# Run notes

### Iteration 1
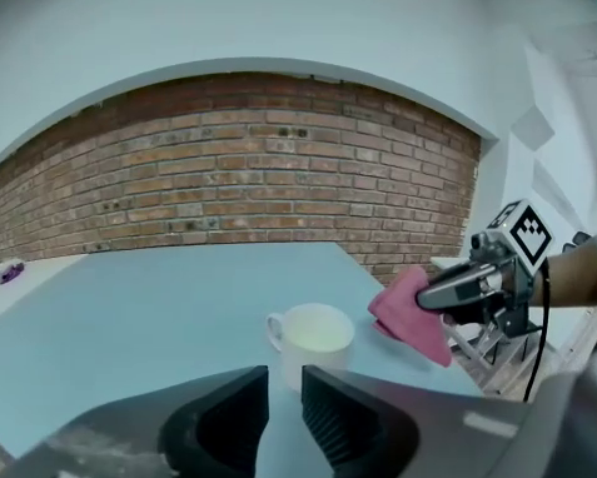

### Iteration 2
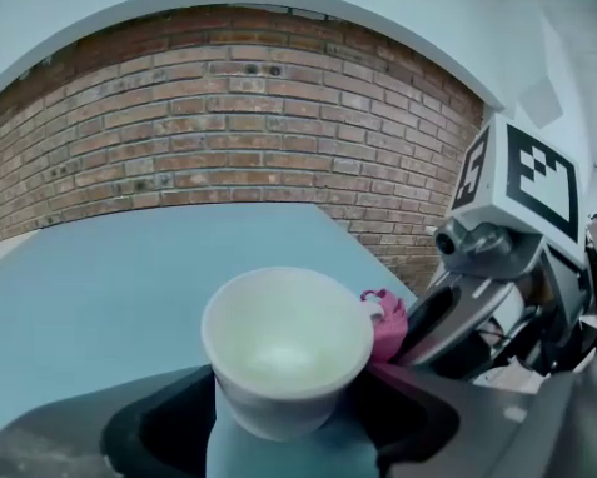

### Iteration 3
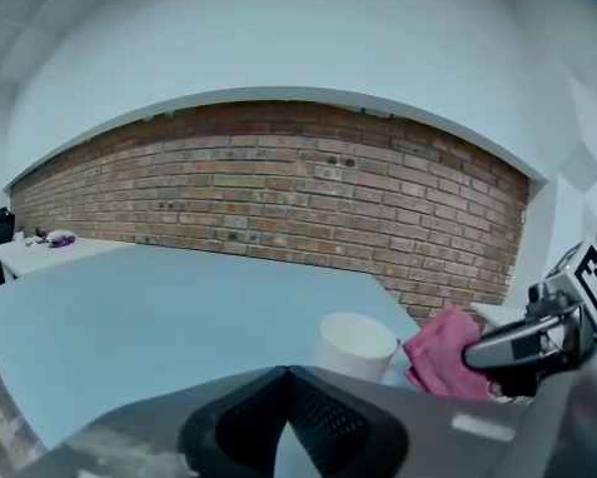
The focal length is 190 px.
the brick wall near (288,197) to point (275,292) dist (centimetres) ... 42.5
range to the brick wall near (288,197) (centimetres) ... 77.2
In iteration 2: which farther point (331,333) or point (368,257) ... point (368,257)
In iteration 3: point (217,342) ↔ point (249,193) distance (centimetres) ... 64.0
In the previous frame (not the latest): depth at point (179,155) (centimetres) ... 52.9
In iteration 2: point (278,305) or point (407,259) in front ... point (278,305)
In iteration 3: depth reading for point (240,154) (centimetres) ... 76.5
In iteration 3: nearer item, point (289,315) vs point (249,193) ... point (289,315)
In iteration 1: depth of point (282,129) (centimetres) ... 68.3
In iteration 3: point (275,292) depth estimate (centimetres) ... 48.5
